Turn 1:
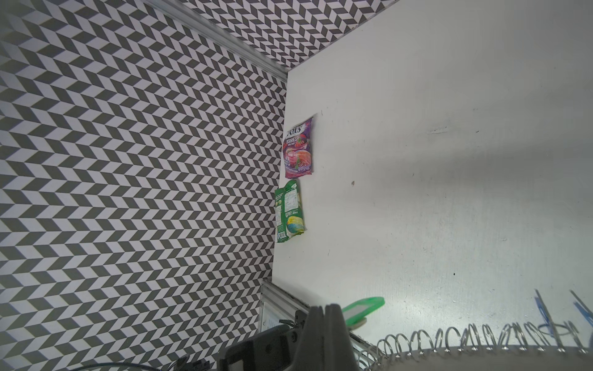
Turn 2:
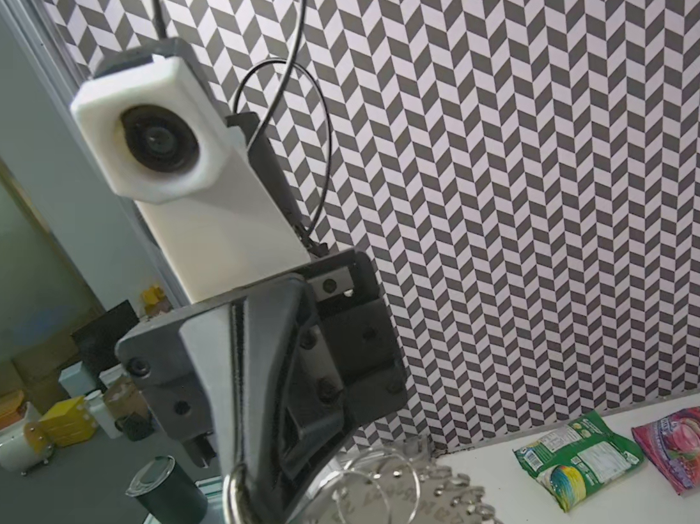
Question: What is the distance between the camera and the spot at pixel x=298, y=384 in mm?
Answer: The camera is 162 mm from the spot at pixel x=298, y=384.

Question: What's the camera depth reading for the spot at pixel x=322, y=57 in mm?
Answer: I'd estimate 546 mm.

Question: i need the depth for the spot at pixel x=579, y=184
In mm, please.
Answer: That's 565 mm.

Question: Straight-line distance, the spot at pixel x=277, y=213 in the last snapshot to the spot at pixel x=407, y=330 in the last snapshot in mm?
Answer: The distance is about 517 mm.

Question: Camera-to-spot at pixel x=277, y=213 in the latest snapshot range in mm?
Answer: Roughly 179 mm from the viewpoint.

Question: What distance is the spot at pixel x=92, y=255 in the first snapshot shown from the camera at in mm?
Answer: I'd estimate 438 mm.

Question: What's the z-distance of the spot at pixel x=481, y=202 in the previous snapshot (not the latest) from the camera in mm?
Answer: Estimated at 313 mm.

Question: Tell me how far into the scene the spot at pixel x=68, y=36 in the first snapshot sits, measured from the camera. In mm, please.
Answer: I'd say 407 mm.

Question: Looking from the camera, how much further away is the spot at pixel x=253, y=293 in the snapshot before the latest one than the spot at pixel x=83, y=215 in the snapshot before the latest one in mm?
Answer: My estimate is 276 mm.

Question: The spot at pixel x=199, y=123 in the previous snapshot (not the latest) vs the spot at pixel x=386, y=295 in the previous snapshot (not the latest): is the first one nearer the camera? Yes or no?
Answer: no

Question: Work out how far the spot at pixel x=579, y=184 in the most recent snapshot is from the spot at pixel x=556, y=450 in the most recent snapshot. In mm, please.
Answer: approx 390 mm

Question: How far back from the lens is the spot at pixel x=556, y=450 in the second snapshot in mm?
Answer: Its depth is about 626 mm.

